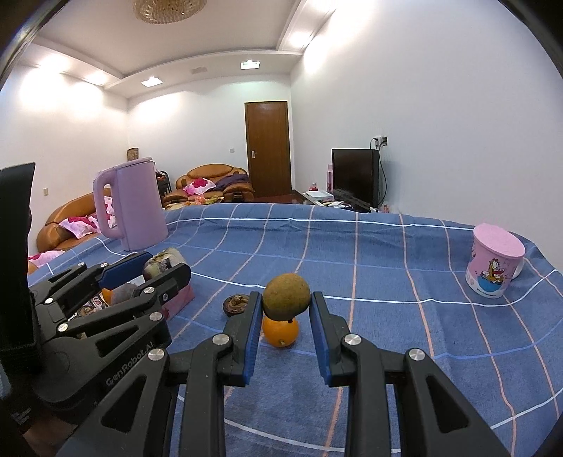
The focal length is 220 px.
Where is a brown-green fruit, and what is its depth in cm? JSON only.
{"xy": [286, 297], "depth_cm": 10.9}
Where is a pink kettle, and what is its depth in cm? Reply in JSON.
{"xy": [139, 227], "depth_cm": 43.5}
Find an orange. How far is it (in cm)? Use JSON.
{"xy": [282, 334], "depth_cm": 18.8}
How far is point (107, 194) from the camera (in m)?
2.492
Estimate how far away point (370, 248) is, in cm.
35.4
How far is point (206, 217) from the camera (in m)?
0.494
